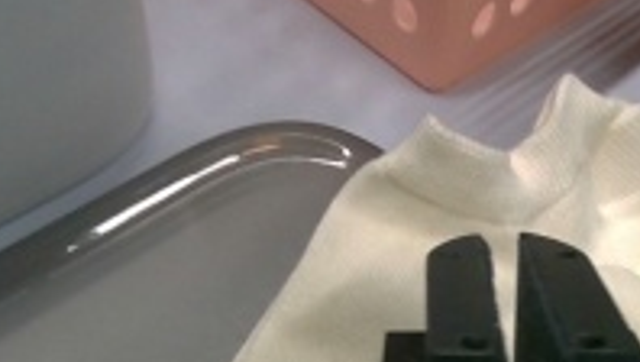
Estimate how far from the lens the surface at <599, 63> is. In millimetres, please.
roughly 204 millimetres
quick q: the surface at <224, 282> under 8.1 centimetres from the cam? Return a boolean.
false
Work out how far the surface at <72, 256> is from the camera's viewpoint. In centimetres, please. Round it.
roughly 16 centimetres
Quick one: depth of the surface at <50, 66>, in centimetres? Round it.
roughly 14 centimetres
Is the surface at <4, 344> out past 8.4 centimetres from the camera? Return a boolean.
true
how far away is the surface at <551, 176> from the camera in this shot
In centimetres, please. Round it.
roughly 13 centimetres
